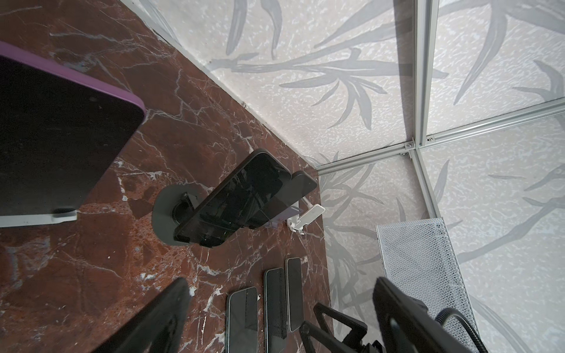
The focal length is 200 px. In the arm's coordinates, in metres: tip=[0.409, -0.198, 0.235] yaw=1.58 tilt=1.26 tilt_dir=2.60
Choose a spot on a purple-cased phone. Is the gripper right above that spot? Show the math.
Purple-cased phone: at (61, 137)
Going straight down, the gripper lands at: (89, 290)
Offset right in the image ~ -0.077 m
Offset up in the image ~ 0.078 m
Image right, in the arm's axes = (cos(yaw), sin(yaw)) = (cos(1.58), sin(1.58)) = (-0.009, 1.000)
Image up, in the arm's axes = (-sin(yaw), cos(yaw)) = (-1.000, -0.009)
Move = offset right * image right + offset up * image up = -0.077 * (-0.009, 1.000) + 0.078 * (-1.000, -0.009) = (-0.077, -0.078) m
Goal = tip + move = (0.409, -0.198) + (-0.077, -0.078) = (0.332, -0.276) m
Distance to move = sqrt((-0.077)**2 + (-0.078)**2) = 0.110 m
Lined up (within 0.02 m)? 0.110 >= 0.02, so no
